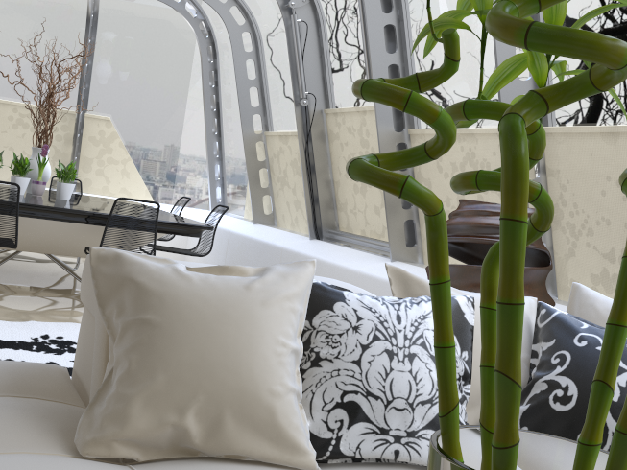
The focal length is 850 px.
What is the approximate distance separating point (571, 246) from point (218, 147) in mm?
6613

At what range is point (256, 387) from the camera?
2.03 metres

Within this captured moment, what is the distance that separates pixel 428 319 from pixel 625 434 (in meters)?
1.70

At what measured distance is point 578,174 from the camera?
478cm

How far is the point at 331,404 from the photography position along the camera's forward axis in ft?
7.12

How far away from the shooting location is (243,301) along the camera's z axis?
2.13m

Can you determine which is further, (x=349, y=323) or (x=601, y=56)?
(x=349, y=323)

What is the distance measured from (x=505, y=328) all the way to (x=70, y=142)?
10493 millimetres

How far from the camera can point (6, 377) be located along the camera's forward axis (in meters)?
2.47

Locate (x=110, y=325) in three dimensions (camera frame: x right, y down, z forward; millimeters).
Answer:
(-516, 230, 2182)

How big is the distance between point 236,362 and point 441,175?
14.0 feet

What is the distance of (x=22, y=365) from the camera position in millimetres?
2631

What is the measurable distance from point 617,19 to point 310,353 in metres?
3.02

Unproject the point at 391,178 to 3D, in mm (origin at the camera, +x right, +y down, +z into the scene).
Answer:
(69, -50, 749)

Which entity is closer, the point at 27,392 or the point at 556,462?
the point at 556,462

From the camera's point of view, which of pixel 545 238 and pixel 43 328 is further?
pixel 43 328

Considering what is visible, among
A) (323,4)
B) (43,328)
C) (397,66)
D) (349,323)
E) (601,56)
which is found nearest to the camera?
(601,56)

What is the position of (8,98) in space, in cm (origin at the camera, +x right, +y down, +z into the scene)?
(-375, -168, 1038)

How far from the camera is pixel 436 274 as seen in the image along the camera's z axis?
2.57ft

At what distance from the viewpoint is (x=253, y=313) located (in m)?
2.12

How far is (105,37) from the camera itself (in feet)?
33.7

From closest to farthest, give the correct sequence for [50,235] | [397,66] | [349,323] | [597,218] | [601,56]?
[601,56] < [349,323] < [597,218] < [397,66] < [50,235]

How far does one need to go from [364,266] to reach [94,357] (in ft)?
13.8
